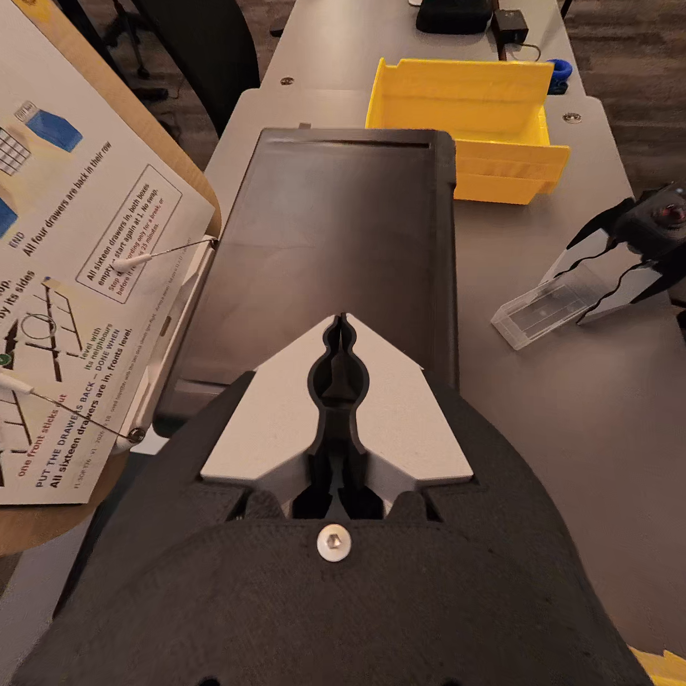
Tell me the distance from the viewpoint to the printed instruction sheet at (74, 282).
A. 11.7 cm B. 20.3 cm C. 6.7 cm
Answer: B.
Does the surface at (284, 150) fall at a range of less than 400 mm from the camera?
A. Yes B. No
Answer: A.
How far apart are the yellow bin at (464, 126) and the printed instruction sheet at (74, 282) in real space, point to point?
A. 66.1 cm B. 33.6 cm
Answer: A.
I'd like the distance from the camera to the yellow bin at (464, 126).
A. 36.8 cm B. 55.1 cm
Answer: B.
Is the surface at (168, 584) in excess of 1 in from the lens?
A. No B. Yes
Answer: B.
